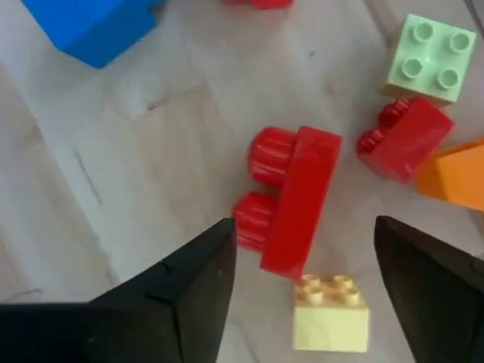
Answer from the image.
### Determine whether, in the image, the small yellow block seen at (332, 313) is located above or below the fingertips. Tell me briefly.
In the image, the small yellow block seen at (332, 313) is below the fingertips.

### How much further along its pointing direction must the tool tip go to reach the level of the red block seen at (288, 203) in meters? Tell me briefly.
0.029 m or so.

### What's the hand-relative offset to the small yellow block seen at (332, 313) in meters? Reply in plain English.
0.010 m right, 0.045 m down and 0.014 m forward to reach the small yellow block seen at (332, 313).

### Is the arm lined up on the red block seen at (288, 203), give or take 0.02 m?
yes

